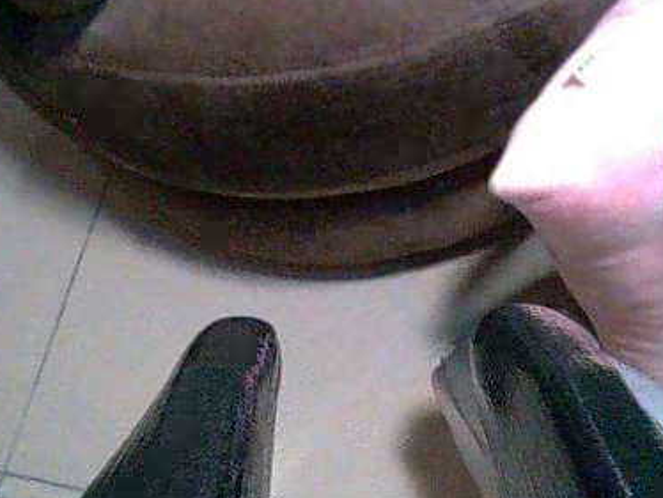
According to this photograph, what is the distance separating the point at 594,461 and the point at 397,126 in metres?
0.432

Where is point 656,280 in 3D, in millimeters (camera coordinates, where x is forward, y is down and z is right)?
(469, 21, 211)

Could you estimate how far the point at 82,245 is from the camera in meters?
0.833

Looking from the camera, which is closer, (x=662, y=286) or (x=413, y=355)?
(x=662, y=286)

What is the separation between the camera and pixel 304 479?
66.1 centimetres

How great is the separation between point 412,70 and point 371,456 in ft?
1.222

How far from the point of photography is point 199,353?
3.24 inches

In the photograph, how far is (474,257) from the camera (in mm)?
728

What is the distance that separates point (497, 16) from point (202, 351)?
39.0 centimetres

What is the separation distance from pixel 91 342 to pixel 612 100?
0.593 metres

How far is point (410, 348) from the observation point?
69.8 cm

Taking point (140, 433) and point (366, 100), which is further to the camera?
point (366, 100)

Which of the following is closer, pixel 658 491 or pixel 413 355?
pixel 658 491

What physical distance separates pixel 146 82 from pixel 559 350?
439 millimetres

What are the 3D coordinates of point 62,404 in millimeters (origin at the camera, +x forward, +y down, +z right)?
(749, 165, -284)

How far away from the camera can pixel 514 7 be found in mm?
425

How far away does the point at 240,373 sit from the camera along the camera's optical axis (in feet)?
0.254

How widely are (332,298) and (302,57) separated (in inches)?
13.62

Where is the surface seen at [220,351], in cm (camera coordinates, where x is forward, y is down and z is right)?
(8.2, 1.2, -1.3)

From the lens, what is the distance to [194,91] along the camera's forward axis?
0.465 meters

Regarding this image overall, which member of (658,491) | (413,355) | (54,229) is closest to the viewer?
(658,491)

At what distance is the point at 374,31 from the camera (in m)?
0.426

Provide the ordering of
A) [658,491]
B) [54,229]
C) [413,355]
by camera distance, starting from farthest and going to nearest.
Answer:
[54,229]
[413,355]
[658,491]
